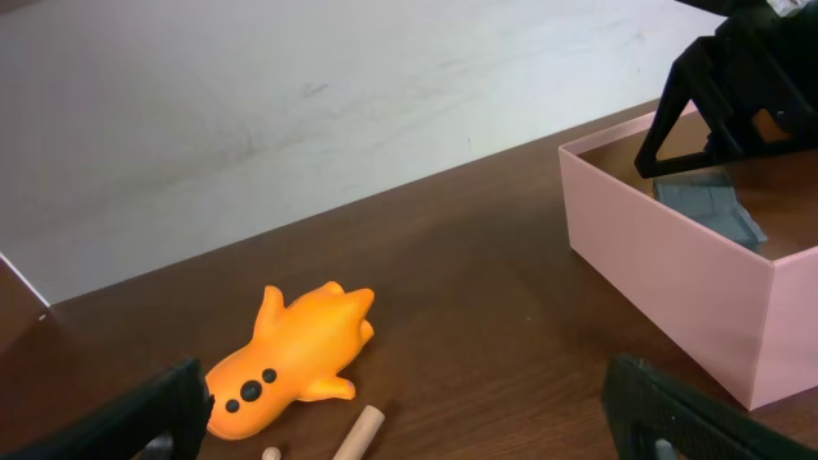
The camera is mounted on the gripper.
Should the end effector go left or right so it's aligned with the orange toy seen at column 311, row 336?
left
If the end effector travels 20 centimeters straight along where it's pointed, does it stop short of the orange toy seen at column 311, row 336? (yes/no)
no
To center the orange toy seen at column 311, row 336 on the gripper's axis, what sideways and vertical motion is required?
left: 7.4 centimeters, down: 13.5 centimeters
